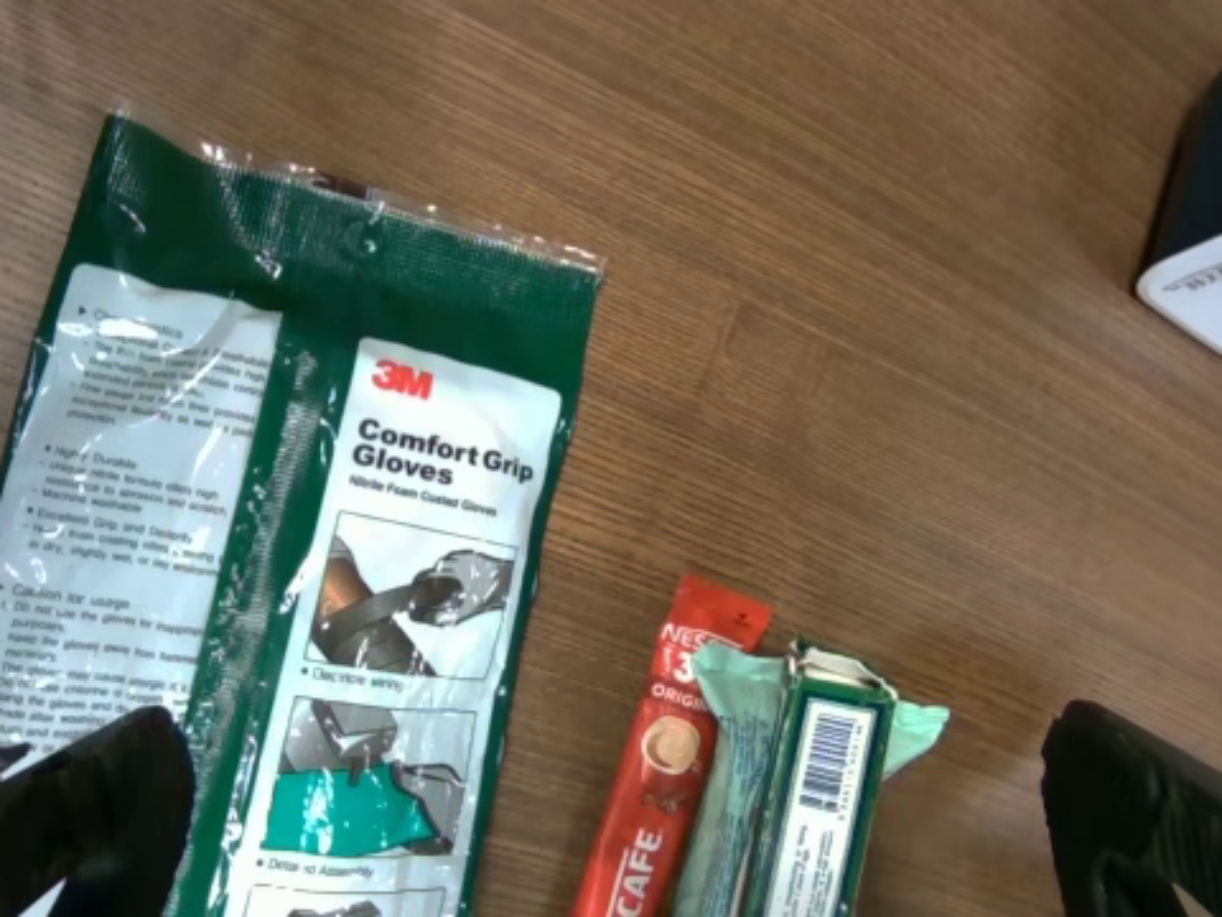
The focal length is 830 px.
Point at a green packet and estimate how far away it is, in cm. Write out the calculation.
Pixel: (296, 411)
Endpoints: (0, 477), (524, 615)
Apparent size = √((524 − 0)² + (615 − 477)²) = 542 px
Actual size ≈ 13.3 cm
Depth = focal length × actual size / apparent size = 830 × 13.3 / 542 = 20.4 cm
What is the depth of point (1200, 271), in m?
0.308
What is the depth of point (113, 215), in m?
0.212
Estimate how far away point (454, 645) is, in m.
0.227
